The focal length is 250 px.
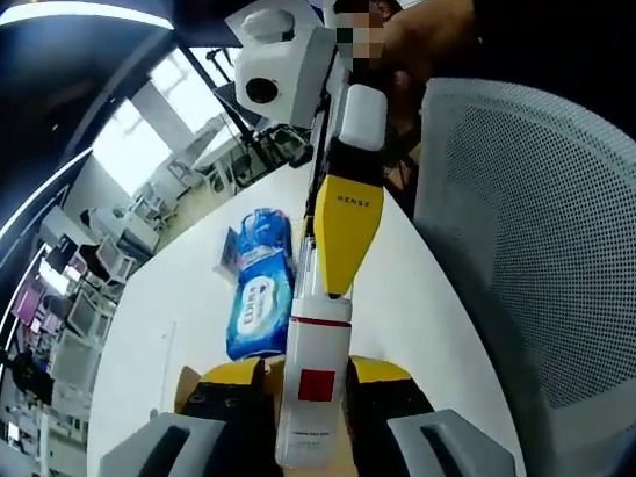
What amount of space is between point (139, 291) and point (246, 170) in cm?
188.7

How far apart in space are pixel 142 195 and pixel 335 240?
5.034 metres

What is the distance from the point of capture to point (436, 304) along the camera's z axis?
0.872 feet

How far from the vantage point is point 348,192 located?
101mm

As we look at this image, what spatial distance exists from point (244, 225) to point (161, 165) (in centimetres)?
498.5

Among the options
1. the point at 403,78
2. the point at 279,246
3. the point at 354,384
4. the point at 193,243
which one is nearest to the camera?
the point at 354,384

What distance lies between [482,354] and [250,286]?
1.189ft

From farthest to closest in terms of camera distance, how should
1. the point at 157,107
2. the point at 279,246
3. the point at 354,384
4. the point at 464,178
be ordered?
the point at 157,107, the point at 279,246, the point at 464,178, the point at 354,384

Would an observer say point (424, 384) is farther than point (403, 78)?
Yes

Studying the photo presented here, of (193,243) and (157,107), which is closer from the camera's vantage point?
(193,243)

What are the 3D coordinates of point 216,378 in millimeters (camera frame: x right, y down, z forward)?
(-39, 54, 77)

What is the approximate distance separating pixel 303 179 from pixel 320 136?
49.0cm

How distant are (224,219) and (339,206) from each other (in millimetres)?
697

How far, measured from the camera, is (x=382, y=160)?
106 millimetres

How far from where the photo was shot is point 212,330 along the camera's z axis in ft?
1.379

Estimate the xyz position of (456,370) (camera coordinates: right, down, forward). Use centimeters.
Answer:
(15.0, 13.8, 20.2)

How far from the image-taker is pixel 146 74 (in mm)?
3104

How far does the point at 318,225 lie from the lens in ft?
0.342

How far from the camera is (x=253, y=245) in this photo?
1.446 feet

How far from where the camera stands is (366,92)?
0.102 m

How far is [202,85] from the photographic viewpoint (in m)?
3.633

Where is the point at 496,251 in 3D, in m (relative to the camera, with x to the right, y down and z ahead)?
(0.192, 0.011, 0.212)

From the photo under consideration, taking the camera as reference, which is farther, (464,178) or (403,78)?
(464,178)
